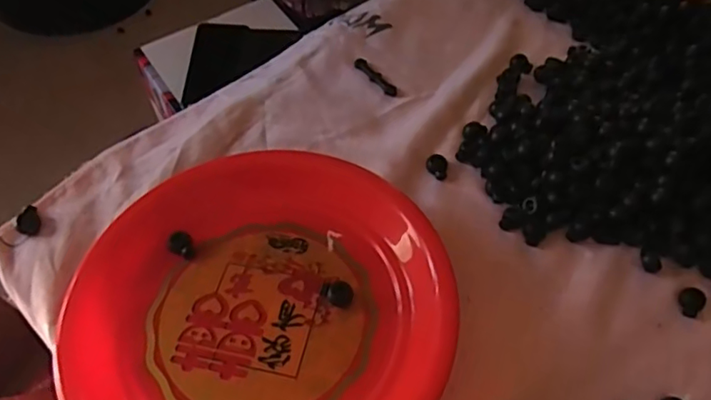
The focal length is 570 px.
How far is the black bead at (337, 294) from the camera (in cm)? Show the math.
Edges: (319, 294), (354, 294)
Real span ≈ 2.5 cm
Span in pixels = 354 - 319 = 35 px
Depth = focal length * real span / span in pixels = 570 * 2.5 / 35 = 40.7 cm
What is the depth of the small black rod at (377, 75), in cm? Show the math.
Edges: (355, 60), (396, 96)
Real span ≈ 5.4 cm
Span in pixels = sqrt((396 - 355)^2 + (96 - 60)^2) = 55 px
Depth = focal length * real span / span in pixels = 570 * 5.4 / 55 = 56.0 cm
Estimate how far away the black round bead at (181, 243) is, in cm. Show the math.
Edges: (184, 231), (184, 259)
Real span ≈ 2.1 cm
Span in pixels = 259 - 231 = 28 px
Depth = focal length * real span / span in pixels = 570 * 2.1 / 28 = 42.8 cm
